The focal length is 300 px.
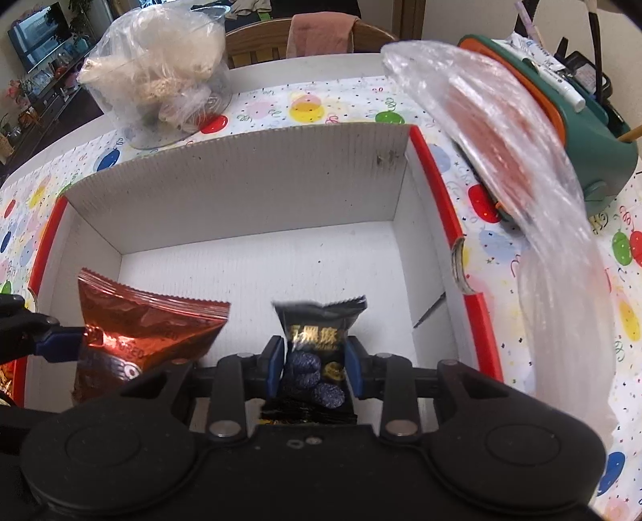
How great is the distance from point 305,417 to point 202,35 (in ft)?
1.319

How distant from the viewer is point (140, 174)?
0.185m

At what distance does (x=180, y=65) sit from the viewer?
27.7 centimetres

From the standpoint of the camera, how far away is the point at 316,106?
1.180ft

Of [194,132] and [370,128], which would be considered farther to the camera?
[194,132]

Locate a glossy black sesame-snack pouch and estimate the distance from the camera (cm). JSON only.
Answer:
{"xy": [317, 341], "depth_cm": 14.0}

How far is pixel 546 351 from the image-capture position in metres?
0.075

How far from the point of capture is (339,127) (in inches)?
6.80

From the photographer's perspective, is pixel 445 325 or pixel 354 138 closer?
pixel 445 325

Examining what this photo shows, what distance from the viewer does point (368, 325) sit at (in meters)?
0.225

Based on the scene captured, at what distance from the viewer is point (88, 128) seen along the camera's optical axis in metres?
0.429

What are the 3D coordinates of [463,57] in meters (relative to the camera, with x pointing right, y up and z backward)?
(0.058, 0.085, -0.085)

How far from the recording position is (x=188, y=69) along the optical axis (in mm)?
288

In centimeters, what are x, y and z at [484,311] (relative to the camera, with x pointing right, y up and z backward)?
(7.4, -1.7, -11.6)

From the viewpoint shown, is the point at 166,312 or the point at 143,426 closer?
the point at 143,426

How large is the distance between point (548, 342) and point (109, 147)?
0.563 meters

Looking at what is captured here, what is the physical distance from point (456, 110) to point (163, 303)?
14.5cm

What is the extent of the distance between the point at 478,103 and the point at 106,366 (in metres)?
0.181
